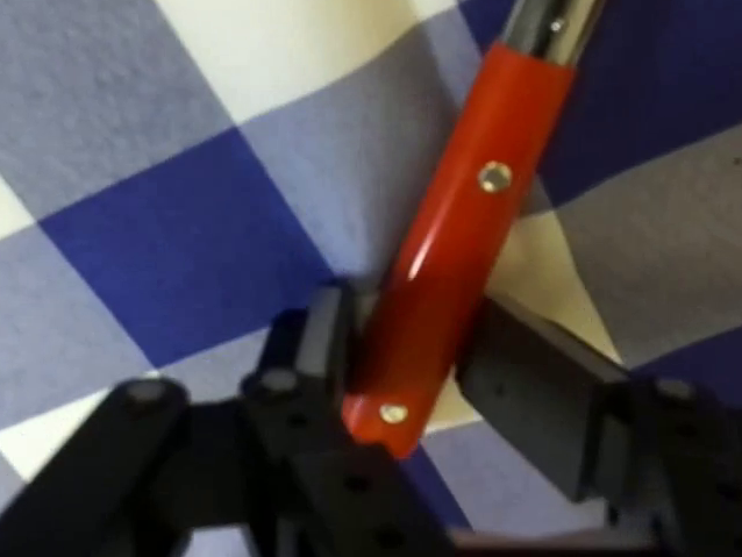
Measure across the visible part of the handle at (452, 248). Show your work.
Real size: about 1.6 cm
Endpoints: (409, 230), (492, 266)
Size in the image = sqrt((492 - 409)^2 + (266 - 230)^2) = 90 px
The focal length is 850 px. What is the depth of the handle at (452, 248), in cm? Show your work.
Distance = focal length * real size / size in the image = 850 * 1.6 / 90 = 15.1 cm
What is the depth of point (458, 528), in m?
0.091
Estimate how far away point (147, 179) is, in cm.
16.1
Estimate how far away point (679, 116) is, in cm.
14.8
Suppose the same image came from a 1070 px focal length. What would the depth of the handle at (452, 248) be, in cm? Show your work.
Distance = focal length * real size / size in the image = 1070 * 1.6 / 90 = 19.0 cm
